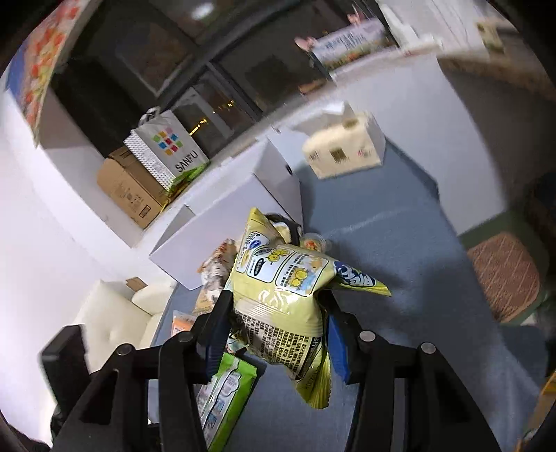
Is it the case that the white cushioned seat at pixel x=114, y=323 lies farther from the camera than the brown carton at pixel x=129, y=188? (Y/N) Y
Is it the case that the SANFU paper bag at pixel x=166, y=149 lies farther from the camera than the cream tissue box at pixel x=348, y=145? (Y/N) Y
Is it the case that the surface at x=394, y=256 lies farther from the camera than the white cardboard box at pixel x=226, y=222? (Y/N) N
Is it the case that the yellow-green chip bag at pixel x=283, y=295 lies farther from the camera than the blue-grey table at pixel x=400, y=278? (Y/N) N
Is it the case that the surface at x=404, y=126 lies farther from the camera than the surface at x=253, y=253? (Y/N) Y
